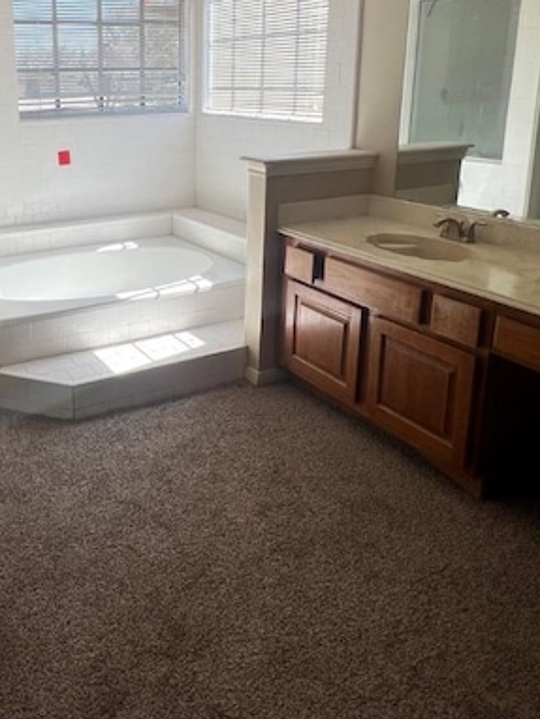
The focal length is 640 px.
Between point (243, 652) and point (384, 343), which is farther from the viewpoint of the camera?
point (384, 343)

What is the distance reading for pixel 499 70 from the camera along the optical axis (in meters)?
2.53

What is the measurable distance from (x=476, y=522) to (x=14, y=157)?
123 inches

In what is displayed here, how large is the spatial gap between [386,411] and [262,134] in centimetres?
209

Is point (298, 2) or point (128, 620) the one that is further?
point (298, 2)

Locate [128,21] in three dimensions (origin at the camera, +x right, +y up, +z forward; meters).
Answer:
(-0.93, 2.28, 3.85)

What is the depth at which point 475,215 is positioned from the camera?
2.79m

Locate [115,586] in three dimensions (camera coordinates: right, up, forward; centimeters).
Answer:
(-47, -64, 196)

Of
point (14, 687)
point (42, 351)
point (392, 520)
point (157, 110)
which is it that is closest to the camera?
point (14, 687)

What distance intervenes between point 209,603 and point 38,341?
148 cm

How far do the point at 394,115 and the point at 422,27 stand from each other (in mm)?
402

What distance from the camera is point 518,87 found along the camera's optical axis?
249cm

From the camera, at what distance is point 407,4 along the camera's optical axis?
2.79 m

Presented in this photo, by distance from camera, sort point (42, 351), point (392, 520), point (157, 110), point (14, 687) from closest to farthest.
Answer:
point (14, 687), point (392, 520), point (42, 351), point (157, 110)

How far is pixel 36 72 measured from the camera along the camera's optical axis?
11.8 ft

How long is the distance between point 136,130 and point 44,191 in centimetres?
79

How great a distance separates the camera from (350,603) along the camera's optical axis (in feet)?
6.69

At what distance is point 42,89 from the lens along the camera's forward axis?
12.0ft

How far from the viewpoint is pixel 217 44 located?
160 inches

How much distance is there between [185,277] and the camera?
3801 mm

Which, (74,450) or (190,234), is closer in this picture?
(74,450)

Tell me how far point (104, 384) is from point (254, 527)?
3.05 feet

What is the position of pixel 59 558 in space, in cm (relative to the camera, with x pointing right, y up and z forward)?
(-67, -59, 203)
